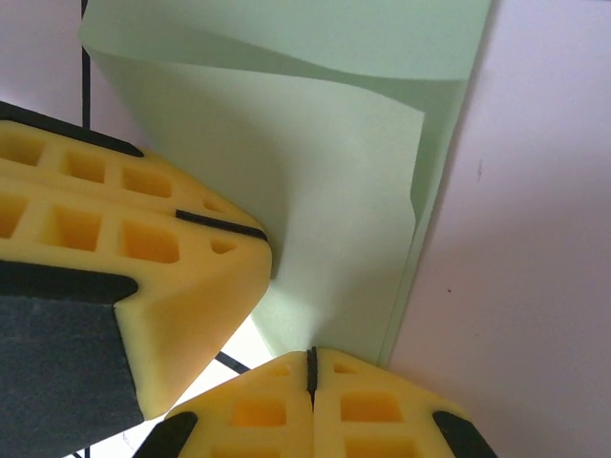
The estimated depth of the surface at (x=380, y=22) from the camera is 70 mm.
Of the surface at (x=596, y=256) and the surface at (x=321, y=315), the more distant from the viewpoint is the surface at (x=321, y=315).
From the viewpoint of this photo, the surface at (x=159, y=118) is 101 mm away.
